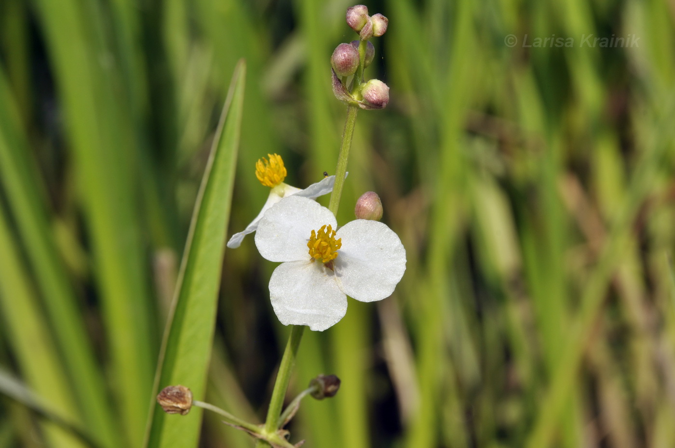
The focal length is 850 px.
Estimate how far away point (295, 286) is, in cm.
15.2
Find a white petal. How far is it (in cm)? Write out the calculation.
Pixel: (369, 259)
Endpoints: (365, 219), (372, 301)
Apparent span = √((372 − 365)² + (301 − 219)²) = 82 px
Actual span ≈ 1.5 cm
Distance from the camera = focal length × actual span ÷ apparent span = 850 × 1.5 ÷ 82 = 15.5 cm
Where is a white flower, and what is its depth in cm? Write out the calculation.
Pixel: (325, 262)
Endpoints: (258, 249), (402, 275)
Apparent span = √((402 − 258)² + (275 − 249)²) = 146 px
Actual span ≈ 2.7 cm
Distance from the camera = focal length × actual span ÷ apparent span = 850 × 2.7 ÷ 146 = 15.7 cm
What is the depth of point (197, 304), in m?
0.179
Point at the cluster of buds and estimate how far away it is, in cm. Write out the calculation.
Pixel: (354, 61)
Endpoints: (359, 106), (362, 5)
Apparent span = √((362 − 359)² + (106 − 5)²) = 101 px
Actual span ≈ 1.8 cm
Distance from the camera = focal length × actual span ÷ apparent span = 850 × 1.8 ÷ 101 = 15.1 cm
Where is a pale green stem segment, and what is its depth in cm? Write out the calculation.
Pixel: (343, 158)
Endpoints: (333, 213), (352, 104)
Apparent span = √((352 − 333)² + (213 − 104)²) = 111 px
Actual span ≈ 1.9 cm
Distance from the camera = focal length × actual span ÷ apparent span = 850 × 1.9 ÷ 111 = 14.5 cm
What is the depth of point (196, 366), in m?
0.179
